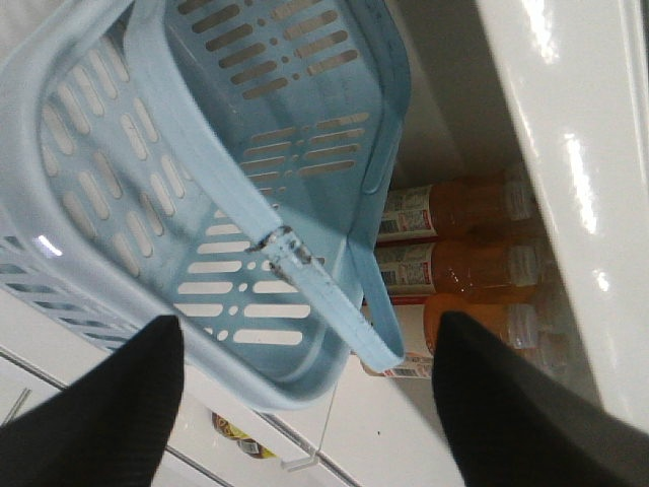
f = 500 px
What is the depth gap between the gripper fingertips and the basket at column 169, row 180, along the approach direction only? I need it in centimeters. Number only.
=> 29.2
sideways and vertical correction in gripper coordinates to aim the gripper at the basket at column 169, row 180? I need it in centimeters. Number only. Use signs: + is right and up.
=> [-11.1, -4.5]
